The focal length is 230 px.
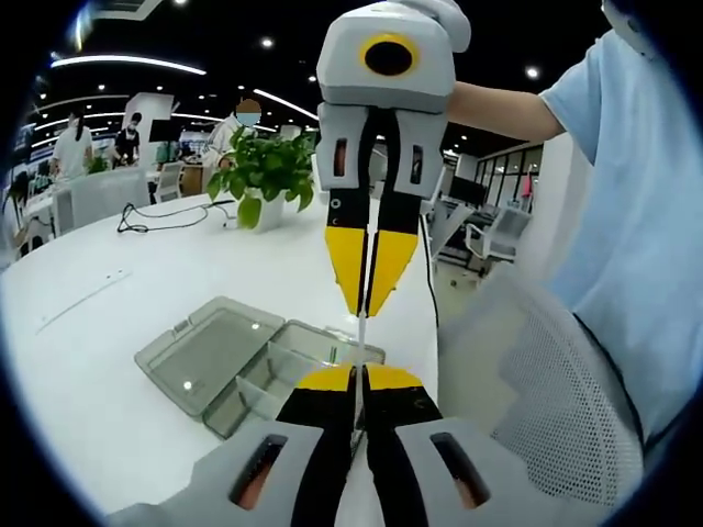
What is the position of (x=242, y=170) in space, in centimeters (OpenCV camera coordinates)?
(-30.8, -24.6, 53.4)

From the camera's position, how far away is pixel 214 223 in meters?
0.636

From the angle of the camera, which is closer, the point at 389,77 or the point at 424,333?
the point at 389,77

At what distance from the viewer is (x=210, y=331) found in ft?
0.744

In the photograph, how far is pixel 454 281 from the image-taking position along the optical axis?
247.5 cm

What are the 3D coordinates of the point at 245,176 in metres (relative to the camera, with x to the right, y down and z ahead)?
(-0.298, -0.230, 0.539)

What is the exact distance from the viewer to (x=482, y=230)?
239.7 cm

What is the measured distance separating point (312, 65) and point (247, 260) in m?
4.524

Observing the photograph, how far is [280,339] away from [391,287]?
17.2 centimetres

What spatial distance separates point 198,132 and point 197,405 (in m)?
5.860

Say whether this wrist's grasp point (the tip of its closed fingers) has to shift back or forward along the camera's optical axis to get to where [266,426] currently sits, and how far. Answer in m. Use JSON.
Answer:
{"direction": "back", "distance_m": 0.064}

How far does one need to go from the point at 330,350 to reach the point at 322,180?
7.60 inches

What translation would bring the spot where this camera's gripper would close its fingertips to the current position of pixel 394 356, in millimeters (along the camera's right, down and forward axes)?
(48, 68, 177)

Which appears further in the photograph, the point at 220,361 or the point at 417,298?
the point at 417,298

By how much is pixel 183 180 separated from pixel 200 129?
182.0 cm

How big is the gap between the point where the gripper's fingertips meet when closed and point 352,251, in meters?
0.064

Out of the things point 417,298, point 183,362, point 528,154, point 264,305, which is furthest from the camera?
point 528,154

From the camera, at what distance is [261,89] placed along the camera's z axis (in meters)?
3.597

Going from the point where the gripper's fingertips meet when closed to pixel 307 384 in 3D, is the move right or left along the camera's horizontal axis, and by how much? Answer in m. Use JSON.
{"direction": "left", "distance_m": 0.023}

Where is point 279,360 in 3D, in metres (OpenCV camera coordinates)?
(-0.084, 0.107, 0.226)

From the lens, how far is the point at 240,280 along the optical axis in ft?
1.255

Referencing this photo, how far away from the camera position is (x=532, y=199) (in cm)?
216.8

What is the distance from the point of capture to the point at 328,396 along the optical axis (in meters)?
0.075

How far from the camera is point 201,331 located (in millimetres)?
222

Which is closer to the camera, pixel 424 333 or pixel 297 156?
pixel 424 333

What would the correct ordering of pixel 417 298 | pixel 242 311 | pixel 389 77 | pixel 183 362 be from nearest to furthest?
1. pixel 389 77
2. pixel 183 362
3. pixel 242 311
4. pixel 417 298

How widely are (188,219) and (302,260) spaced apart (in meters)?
0.488
